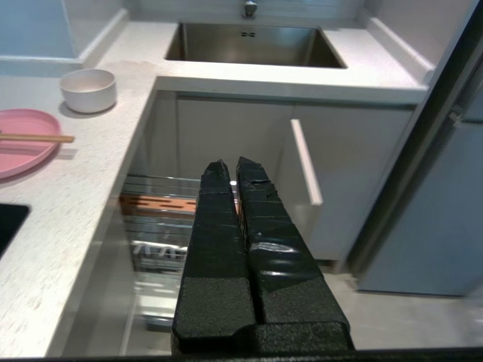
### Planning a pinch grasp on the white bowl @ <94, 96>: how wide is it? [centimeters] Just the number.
10.2

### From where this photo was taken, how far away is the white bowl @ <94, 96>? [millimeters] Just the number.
652

